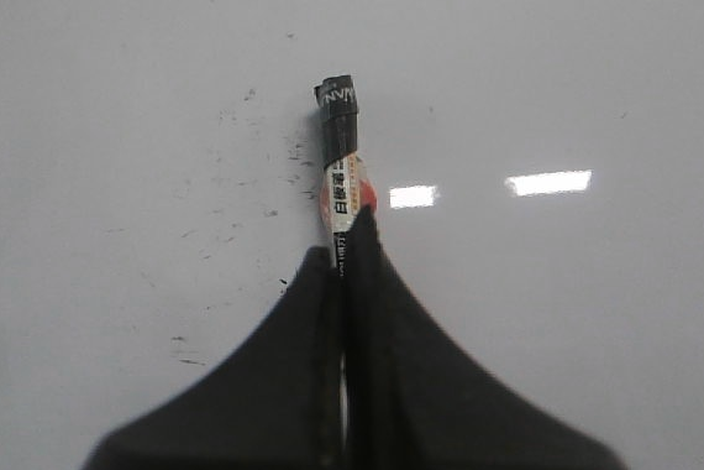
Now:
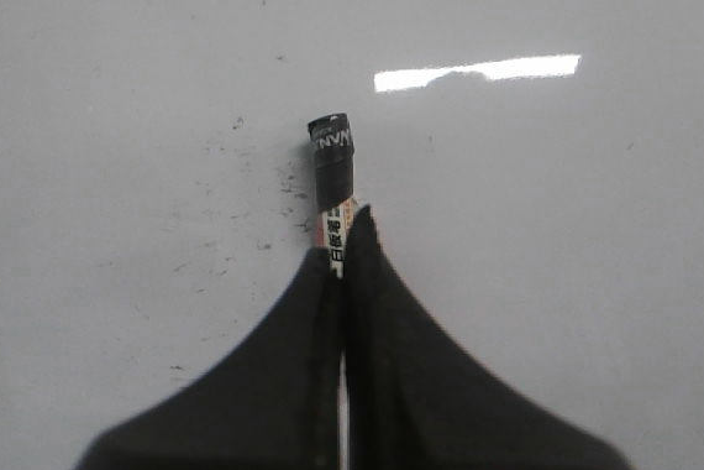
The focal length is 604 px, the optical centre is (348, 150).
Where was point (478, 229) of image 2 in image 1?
[482, 198]
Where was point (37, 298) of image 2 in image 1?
[46, 264]
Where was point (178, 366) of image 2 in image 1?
[180, 337]
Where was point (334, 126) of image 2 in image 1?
moved
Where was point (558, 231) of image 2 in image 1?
[562, 200]
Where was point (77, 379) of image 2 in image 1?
[77, 350]
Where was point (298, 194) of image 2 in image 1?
[305, 162]
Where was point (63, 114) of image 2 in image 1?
[88, 86]
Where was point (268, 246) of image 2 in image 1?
[275, 213]
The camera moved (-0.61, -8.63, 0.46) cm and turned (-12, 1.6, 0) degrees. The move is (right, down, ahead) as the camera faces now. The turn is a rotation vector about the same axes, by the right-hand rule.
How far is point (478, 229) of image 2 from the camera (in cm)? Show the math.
Match in image 1: (482, 198)
Lens distortion: small
With the camera's turn undone = (482, 198) rotated by (12, -1.6, 0) degrees = (465, 71)
Parallax in y = 71 − 229 = -158 px
Pixels from centre = 71 − 150 = -79 px
Depth = (focal length × move down − pixels from centre × move ahead) / parallax = (604 × (-8.63) − (-79) × 0.46) / (-158) = (-5212.52 − (-36.34)) / (-158) = -5176.18 / (-158) = 32.8 cm
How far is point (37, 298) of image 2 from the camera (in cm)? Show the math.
Match in image 1: (46, 264)
Lens distortion: small
With the camera's turn undone = (46, 264) rotated by (12, -1.6, 0) degrees = (30, 137)
Parallax in y = 137 − 298 = -161 px
Pixels from centre = 137 − 150 = -13 px
Depth = (focal length × move down − pixels from centre × move ahead) / parallax = (604 × (-8.63) − (-13) × 0.46) / (-161) = (-5212.52 − (-5.98)) / (-161) = -5206.54 / (-161) = 32.3 cm
